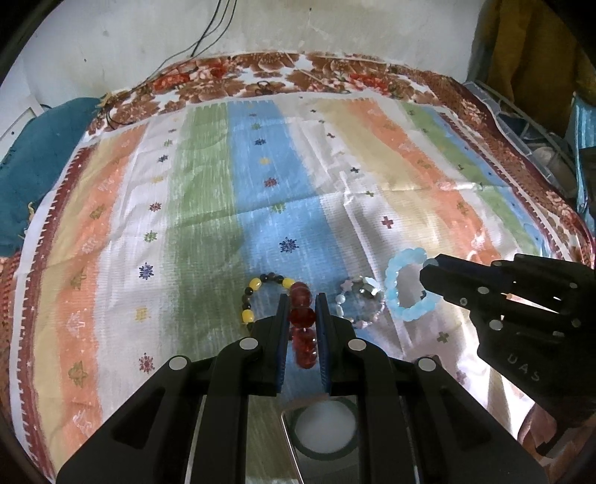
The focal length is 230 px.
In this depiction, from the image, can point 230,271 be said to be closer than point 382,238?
Yes

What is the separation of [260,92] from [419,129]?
18.13 inches

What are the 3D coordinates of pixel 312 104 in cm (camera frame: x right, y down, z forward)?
(2.8, -36.6, 51.2)

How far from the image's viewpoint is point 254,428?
16.2 cm

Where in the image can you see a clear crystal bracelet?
(359, 303)

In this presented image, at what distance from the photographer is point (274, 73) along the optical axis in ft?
1.94

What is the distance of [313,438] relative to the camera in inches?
6.36

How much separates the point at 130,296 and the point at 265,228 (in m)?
0.20

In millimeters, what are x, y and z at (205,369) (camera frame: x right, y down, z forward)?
(-33, 43, 66)

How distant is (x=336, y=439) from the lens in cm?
16.1

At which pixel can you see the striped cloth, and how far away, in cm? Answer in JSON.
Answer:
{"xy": [208, 208], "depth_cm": 30.6}

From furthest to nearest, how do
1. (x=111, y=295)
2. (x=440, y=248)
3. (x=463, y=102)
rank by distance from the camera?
(x=463, y=102)
(x=440, y=248)
(x=111, y=295)

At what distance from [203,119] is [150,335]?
18.29 inches

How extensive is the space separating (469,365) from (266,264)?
0.942 ft

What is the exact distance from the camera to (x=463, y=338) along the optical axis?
0.714 ft

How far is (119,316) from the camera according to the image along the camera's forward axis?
20.1 cm

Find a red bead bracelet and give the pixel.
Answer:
(304, 328)

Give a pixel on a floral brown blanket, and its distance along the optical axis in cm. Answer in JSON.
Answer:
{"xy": [298, 70], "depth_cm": 60.5}

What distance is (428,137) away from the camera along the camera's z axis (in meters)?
0.50

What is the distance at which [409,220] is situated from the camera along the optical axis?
315 mm

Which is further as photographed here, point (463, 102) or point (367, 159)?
point (463, 102)
